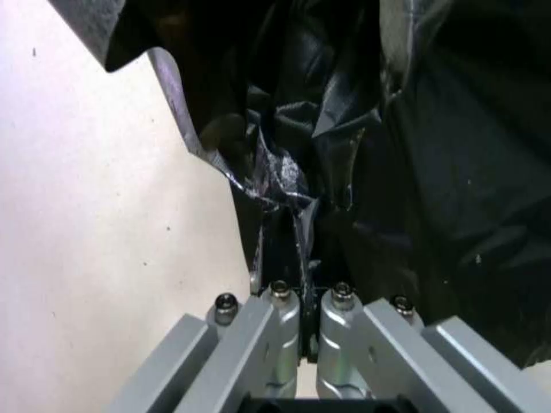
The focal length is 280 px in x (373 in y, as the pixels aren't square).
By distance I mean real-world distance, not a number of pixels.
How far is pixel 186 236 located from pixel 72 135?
0.170 meters

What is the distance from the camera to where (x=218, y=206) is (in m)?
0.326

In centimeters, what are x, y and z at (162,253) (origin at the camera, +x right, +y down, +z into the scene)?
(-15.0, 4.6, 36.7)

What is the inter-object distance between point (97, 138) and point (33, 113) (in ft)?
0.273

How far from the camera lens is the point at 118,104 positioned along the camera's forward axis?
31.6cm

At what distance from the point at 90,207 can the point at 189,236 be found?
146 mm

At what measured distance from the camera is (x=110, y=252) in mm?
379

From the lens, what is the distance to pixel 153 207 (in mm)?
351

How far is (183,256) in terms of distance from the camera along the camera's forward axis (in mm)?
360

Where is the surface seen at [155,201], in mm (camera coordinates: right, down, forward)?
(-150, -6, 348)

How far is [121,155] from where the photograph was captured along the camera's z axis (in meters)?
0.338

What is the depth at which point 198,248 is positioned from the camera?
350mm

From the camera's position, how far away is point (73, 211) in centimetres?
38.0

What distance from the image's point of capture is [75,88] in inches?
12.49

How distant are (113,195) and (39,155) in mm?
107

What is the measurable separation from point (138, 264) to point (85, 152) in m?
0.127

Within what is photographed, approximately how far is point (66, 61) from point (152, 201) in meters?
0.146

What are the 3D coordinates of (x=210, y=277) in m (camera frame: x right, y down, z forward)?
(-0.084, 0.067, 0.357)
